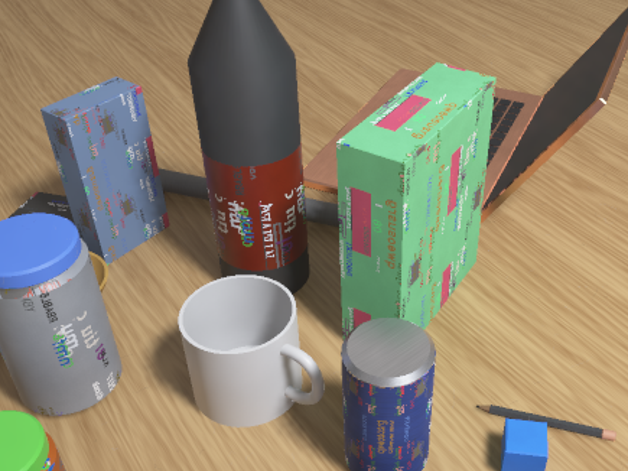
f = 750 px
> Could you estimate how far the bottle seen at column 250, row 132 is from the camera? Roughly is fine. Spell it out.
Sixty-three centimetres
> what is distance of the box seen at column 108, row 166 to the camera
Roughly is fine. Spell it out.
Seventy-six centimetres
> Pixel column 428, row 366 vs pixel column 312, row 104: is the first one farther from the camera? (Y/N)
N
> Less than 150 centimetres from the camera: is that where pixel column 285, row 263 is? (Y/N)
Y
> distance from camera to pixel column 101, row 5? Roughly is fine. Spell it out.
One hundred thirty-nine centimetres
> Range to pixel column 91, row 270? Roughly is fine. Spell it out.
Sixty-one centimetres
> What's the camera depth reading for pixel column 93, row 148? Roughly is fine. Spell it out.
Seventy-three centimetres
> What's the distance from my viewpoint to pixel column 123, row 373? Roughly is fine. Spell it out.
Sixty-eight centimetres
